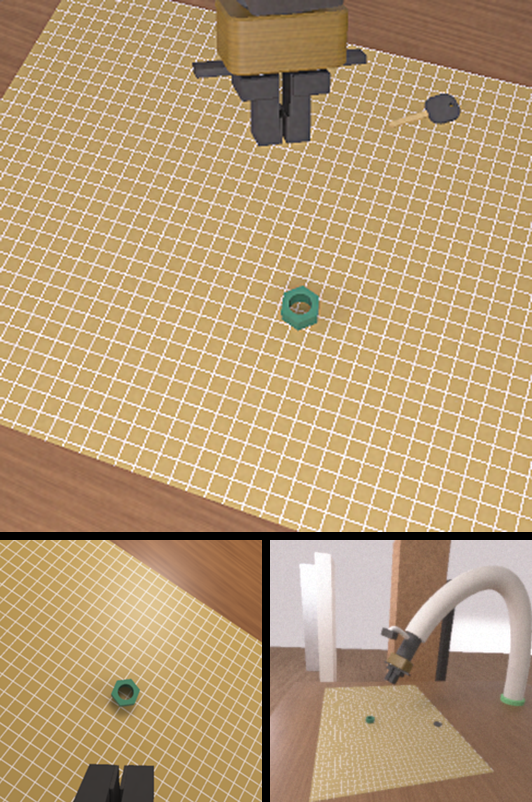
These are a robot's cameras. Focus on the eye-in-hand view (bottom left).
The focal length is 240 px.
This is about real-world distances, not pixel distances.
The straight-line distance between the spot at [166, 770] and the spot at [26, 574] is 26.2 centimetres.
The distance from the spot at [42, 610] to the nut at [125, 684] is 12.3 centimetres.
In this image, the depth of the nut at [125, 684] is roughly 25.1 centimetres.
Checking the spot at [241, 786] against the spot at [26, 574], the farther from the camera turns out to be the spot at [26, 574].
